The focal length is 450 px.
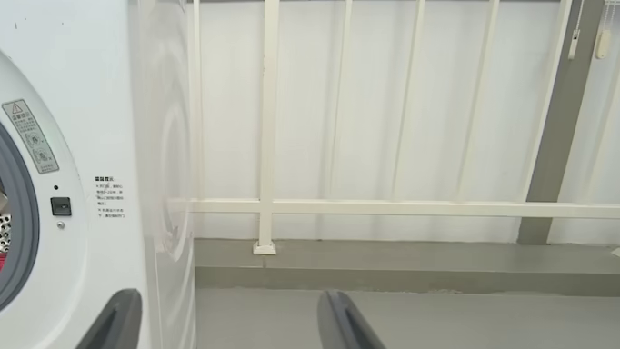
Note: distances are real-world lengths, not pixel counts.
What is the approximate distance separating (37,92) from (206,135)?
847 millimetres

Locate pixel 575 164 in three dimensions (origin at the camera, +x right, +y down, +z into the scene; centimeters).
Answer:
(73.3, -2.0, 142.1)

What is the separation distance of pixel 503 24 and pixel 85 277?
1250 millimetres

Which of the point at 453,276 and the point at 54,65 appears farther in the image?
the point at 453,276

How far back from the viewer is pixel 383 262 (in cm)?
128.8

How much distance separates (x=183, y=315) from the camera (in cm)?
67.9

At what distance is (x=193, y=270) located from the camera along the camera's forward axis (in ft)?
2.578

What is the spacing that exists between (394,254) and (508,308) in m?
0.313

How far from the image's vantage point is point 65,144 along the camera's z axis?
1.402 ft

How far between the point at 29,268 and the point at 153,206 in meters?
0.165

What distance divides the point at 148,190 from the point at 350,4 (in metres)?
0.924

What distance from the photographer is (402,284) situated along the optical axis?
4.114 feet

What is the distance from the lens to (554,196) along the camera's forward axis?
56.34 inches

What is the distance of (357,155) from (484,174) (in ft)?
1.214

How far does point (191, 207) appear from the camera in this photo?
743 millimetres

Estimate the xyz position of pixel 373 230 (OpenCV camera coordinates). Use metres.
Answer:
(0.190, 0.175, 1.437)

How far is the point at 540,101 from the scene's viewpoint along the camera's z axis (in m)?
1.350

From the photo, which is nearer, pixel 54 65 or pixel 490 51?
pixel 54 65

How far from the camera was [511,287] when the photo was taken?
127.4 cm

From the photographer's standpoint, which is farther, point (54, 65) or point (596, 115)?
point (596, 115)

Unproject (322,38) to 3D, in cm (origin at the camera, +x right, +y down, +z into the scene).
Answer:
(2.5, -36.1, 126.4)
